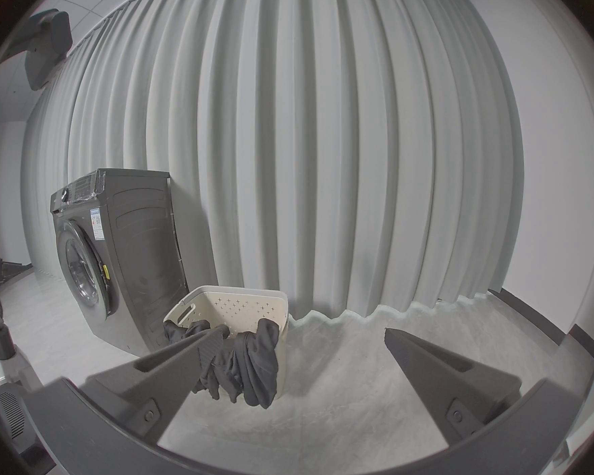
<question>Which is the closer of the two, the surface at <193, 151> or the surface at <323, 324>?</question>
<answer>The surface at <193, 151>.</answer>
<question>i need the depth for the surface at <376, 383></question>
<answer>535 mm.</answer>
<question>distance from camera to the surface at <307, 194>?</question>
<answer>785 mm.</answer>
<question>please estimate depth for the surface at <155, 179></question>
<answer>652 mm.</answer>
<question>Distance, the surface at <376, 383> to the surface at <323, 324>?</question>
<answer>428 mm.</answer>
<question>What's the straight distance from the surface at <331, 219> over to the surface at <193, 151>?</question>
<answer>783 mm.</answer>
<question>I'd like the distance from the camera to the surface at <423, 137>.</question>
<answer>671 mm.</answer>
